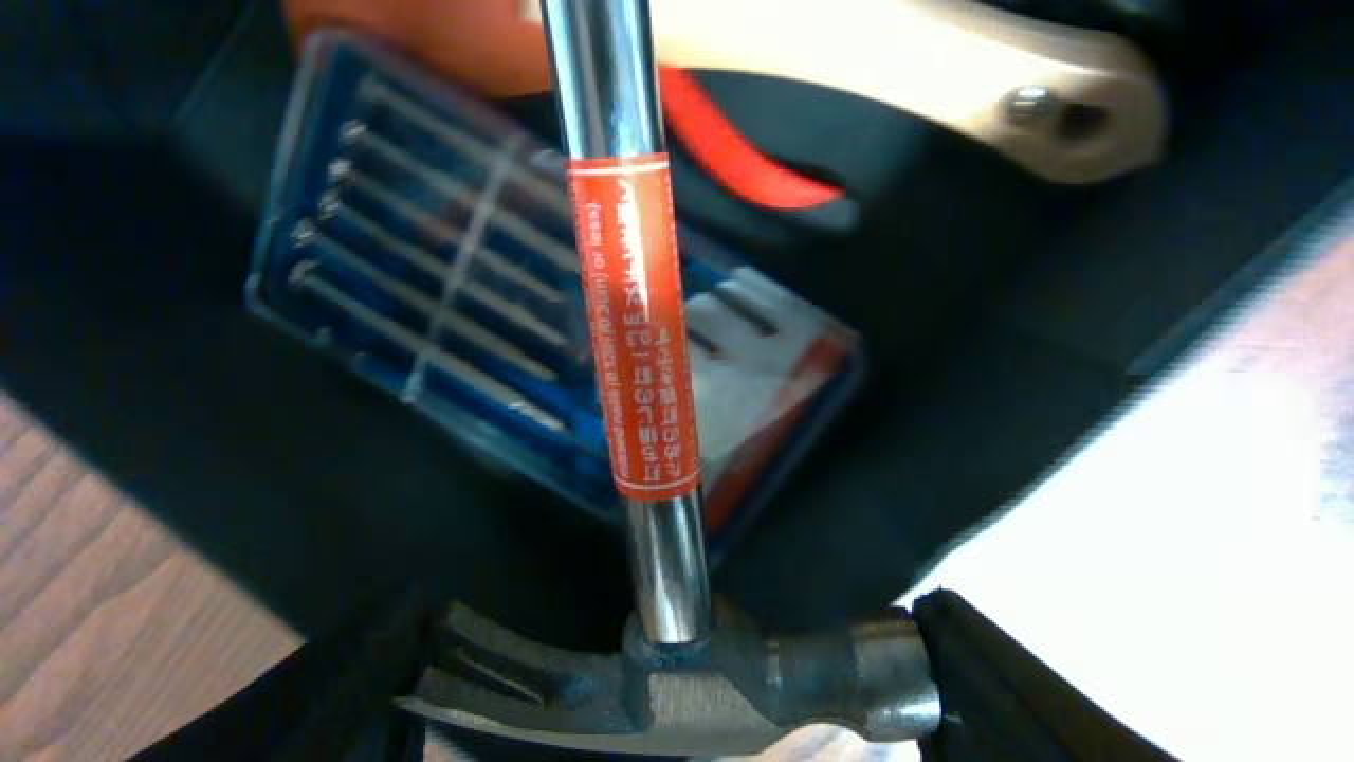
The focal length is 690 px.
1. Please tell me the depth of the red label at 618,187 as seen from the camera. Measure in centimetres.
about 6.7 cm
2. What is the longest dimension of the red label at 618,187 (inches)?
about 1.4 in
